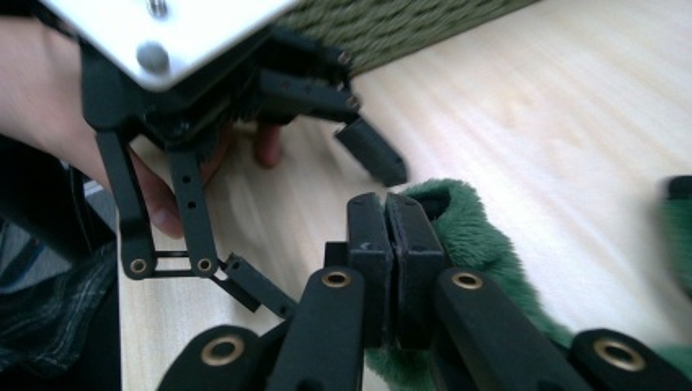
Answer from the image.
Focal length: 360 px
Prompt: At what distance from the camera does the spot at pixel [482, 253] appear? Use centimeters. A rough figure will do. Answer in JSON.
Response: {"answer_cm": 10}

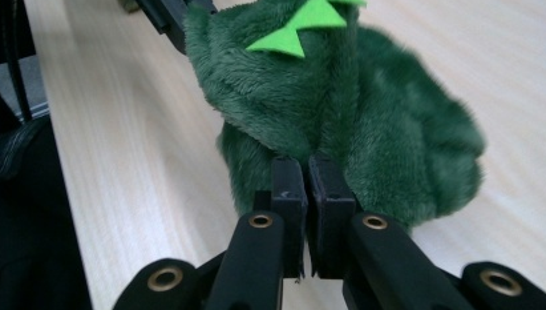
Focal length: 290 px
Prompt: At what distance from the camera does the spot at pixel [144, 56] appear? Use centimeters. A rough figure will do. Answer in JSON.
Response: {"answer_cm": 26}

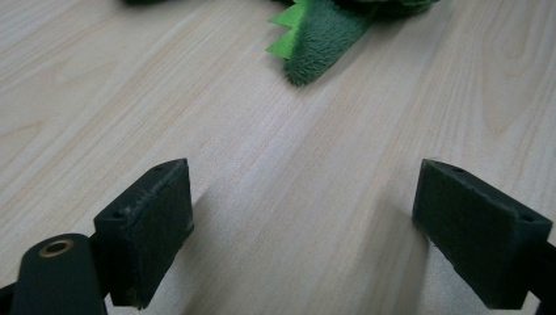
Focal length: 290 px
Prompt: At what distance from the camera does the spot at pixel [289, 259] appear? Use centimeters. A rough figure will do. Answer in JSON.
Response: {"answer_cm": 10}

